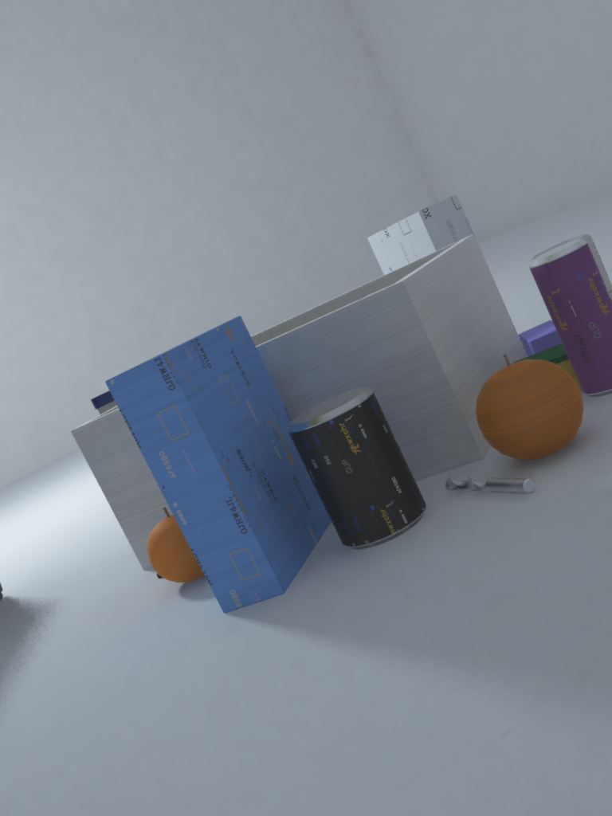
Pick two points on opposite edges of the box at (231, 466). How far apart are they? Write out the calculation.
Physical size ≈ 20.2 cm
Edges: (172, 348), (290, 583)
Size in the image = √((290 − 172)² + (583 − 348)²) = 263 px
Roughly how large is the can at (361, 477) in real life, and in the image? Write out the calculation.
Physical size ≈ 11.9 cm
Edges: (325, 401), (390, 539)
Size in the image = √((390 − 325)² + (539 − 401)²) = 153 px
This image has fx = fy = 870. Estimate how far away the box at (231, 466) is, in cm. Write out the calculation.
Depth = focal length × physical size ÷ size in the image = 870 × 20.2 ÷ 263 = 66.8 cm
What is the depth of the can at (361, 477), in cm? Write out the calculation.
Depth = focal length × physical size ÷ size in the image = 870 × 11.9 ÷ 153 = 67.7 cm
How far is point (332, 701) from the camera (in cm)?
46.0
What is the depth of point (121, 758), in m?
0.51
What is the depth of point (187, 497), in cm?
65.8
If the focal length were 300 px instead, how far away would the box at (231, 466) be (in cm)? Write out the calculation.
Depth = focal length × physical size ÷ size in the image = 300 × 20.2 ÷ 263 = 23.0 cm
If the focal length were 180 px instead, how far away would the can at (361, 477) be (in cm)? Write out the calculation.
Depth = focal length × physical size ÷ size in the image = 180 × 11.9 ÷ 153 = 14.0 cm
